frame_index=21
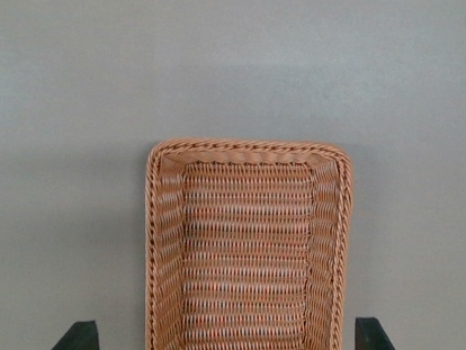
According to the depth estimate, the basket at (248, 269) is 59 cm from the camera.
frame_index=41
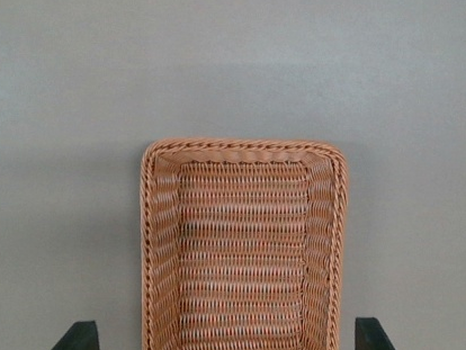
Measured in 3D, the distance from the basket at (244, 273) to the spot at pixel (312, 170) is 17 cm.
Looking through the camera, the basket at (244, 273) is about 59 cm away.
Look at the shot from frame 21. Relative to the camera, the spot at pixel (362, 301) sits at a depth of 59 cm.
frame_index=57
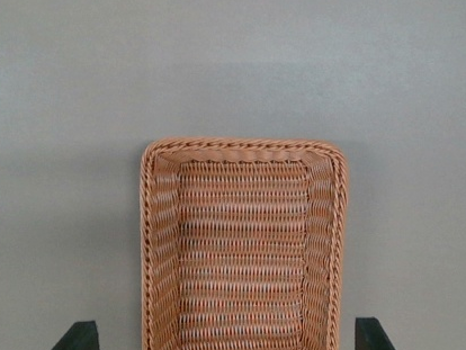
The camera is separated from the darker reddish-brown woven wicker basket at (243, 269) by 59 cm.
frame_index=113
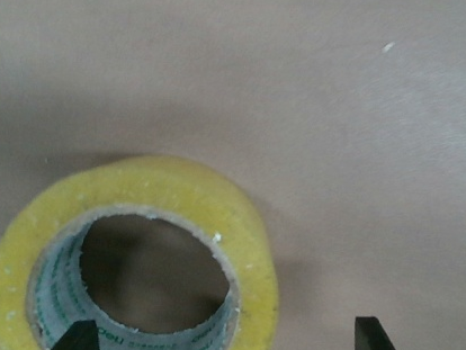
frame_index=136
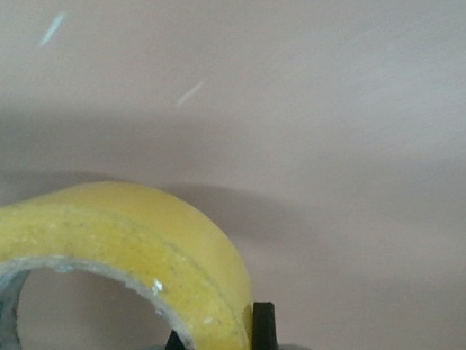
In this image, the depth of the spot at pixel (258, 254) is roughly 21 cm.
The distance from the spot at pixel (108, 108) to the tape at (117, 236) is 10 cm.
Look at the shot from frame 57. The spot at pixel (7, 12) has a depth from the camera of 55 cm.
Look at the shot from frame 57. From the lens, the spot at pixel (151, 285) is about 54 cm away.
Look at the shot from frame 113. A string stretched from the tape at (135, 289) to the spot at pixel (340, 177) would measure 11 cm.
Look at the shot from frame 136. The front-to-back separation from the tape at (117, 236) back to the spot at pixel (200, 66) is 9 cm.
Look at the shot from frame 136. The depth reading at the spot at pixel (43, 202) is 12 cm.
